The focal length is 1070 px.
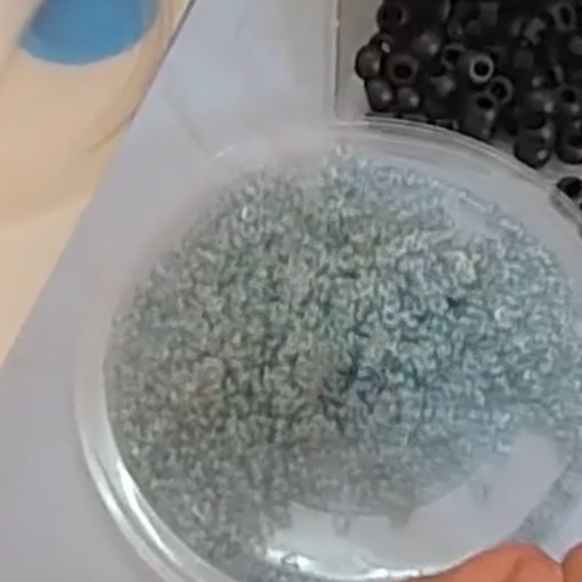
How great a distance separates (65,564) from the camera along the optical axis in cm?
42.6

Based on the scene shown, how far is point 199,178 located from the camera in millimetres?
503

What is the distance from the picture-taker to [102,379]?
1.476 ft

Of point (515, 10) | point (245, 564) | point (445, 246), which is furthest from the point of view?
point (515, 10)

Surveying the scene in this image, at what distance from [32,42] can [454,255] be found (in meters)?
0.333

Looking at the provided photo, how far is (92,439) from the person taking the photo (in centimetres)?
43.9

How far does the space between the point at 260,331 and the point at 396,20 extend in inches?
7.09

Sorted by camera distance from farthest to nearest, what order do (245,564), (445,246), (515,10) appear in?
(515,10), (445,246), (245,564)

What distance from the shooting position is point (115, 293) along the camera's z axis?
470mm

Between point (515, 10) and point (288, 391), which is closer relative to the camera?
point (288, 391)

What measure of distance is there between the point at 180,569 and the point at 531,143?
0.802 feet

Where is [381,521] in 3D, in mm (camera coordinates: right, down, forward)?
(35, 90, 429)

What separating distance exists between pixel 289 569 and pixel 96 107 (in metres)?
0.330

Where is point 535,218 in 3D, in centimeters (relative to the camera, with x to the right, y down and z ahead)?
(11.2, -3.3, 49.1)

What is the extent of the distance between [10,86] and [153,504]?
1.050 ft

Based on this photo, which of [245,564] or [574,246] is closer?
[245,564]

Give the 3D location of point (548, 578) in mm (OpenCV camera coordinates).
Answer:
(72, 80, 306)

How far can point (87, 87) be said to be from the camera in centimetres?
64.4

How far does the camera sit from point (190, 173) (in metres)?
0.505

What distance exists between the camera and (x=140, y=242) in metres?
0.483

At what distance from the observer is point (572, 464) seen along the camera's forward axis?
434 mm

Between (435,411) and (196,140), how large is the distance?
0.180 metres

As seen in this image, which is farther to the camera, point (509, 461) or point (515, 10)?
point (515, 10)
